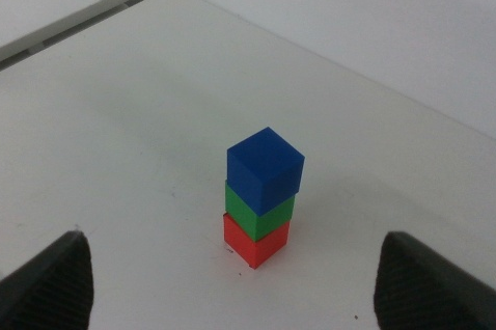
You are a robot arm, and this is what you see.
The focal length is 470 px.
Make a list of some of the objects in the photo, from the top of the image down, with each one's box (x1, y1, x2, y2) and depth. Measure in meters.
- blue cube: [227, 128, 305, 216]; 0.410 m
- green cube: [225, 183, 295, 242]; 0.447 m
- red cube: [223, 213, 290, 269]; 0.479 m

